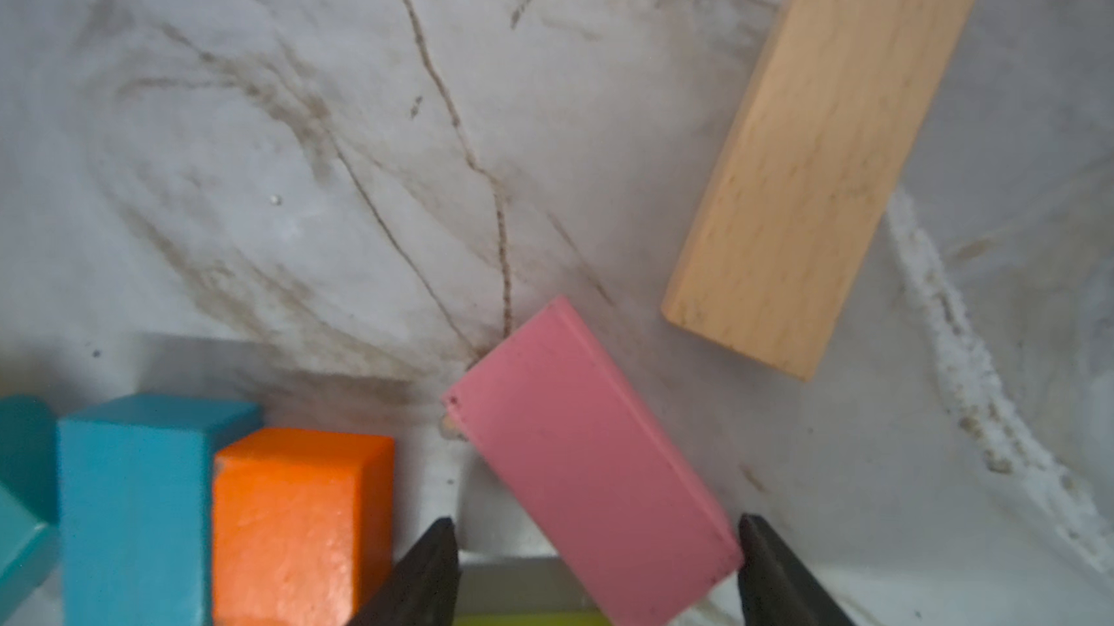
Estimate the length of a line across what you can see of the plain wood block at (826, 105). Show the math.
True size ~ 3.0 cm
Opposite edges: (753, 74), (913, 143)
Apparent size = sqrt((913 - 753)**2 + (143 - 74)**2) = 174 px
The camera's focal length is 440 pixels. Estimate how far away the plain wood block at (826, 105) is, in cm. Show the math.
Distance from the camera = focal length * true size / apparent size = 440 * 3.0 / 174 = 7.6 cm
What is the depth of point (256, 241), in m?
0.094
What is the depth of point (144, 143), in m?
0.093
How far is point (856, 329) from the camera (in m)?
0.095
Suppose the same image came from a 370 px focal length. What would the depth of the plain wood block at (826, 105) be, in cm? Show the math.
Distance from the camera = focal length * true size / apparent size = 370 * 3.0 / 174 = 6.4 cm
